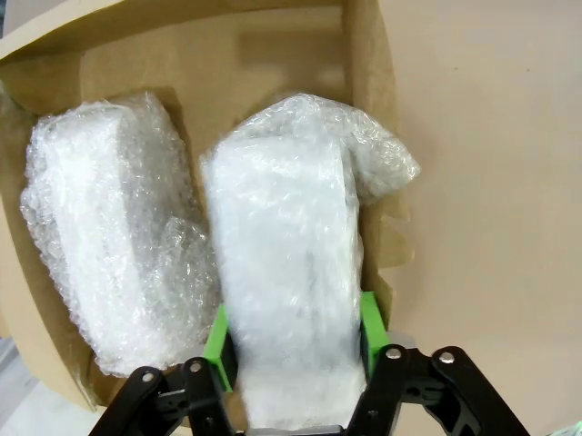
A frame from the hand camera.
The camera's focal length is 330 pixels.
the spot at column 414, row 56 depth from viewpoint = 0.170 m.
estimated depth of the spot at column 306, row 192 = 0.107 m.
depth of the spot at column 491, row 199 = 0.195 m.
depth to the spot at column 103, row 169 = 0.125 m.
